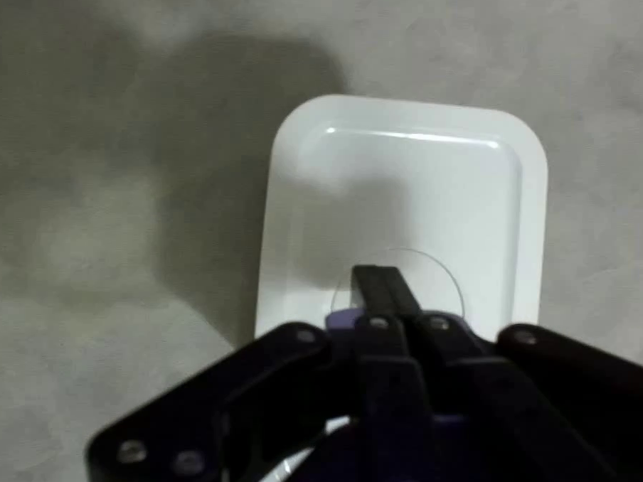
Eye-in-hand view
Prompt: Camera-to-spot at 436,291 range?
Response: 7.8 inches

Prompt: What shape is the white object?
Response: A rectangle with rounded corners

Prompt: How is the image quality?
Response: The image is dim and somewhat blurry, with soft shadows on the left.

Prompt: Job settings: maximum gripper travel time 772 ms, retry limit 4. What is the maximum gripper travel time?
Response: The maximum gripper travel time is 772 ms.

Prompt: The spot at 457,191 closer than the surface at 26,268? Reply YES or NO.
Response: YES

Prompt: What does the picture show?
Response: A dark gripper is held over a white, rounded rectangular object on a mottled grey surface.

